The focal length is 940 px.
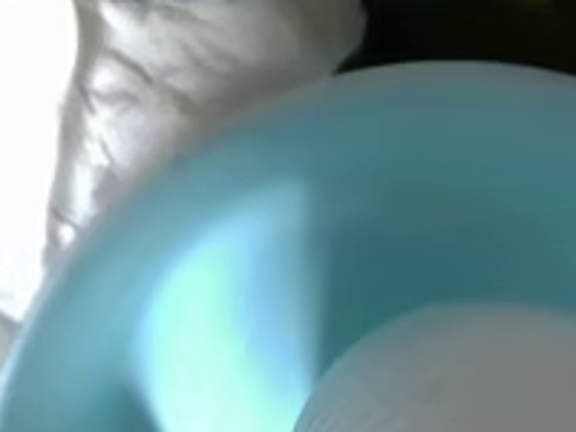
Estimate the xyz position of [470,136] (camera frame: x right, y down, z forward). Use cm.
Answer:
(2.9, -1.2, 15.2)

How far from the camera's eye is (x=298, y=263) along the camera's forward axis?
0.158 m

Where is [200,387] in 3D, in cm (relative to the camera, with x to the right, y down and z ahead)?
(-1.5, 3.0, 15.9)

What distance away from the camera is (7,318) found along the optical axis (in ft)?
0.508

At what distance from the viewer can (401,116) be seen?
149 millimetres

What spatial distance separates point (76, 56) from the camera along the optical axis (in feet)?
0.460

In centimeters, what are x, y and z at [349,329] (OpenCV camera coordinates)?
(1.0, 2.0, 16.1)

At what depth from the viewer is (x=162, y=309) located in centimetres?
15.6

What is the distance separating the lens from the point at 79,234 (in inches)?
5.74

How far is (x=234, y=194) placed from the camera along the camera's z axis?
15.3 centimetres

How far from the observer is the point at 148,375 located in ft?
0.514

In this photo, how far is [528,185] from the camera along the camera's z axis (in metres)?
0.156
